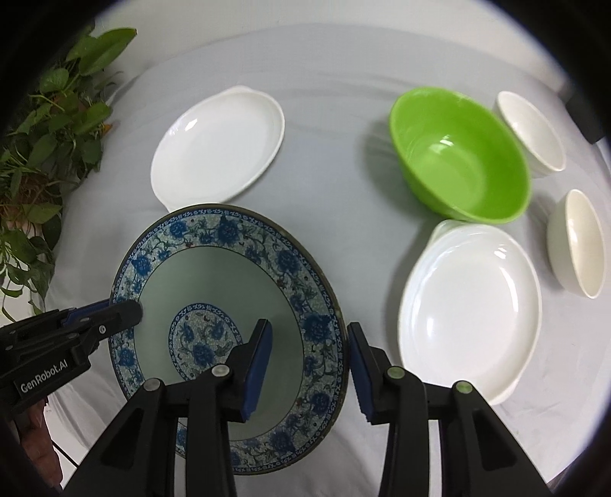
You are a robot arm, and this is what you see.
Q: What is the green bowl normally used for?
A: It is normally used for holding or serving food.
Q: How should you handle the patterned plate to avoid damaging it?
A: Grip it gently by the rim.
Q: Which is further into the scene, the white plate located at <470, 310> or the surface at <301, 64>?
A: The surface at <301, 64>.
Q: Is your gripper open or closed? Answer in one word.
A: Open
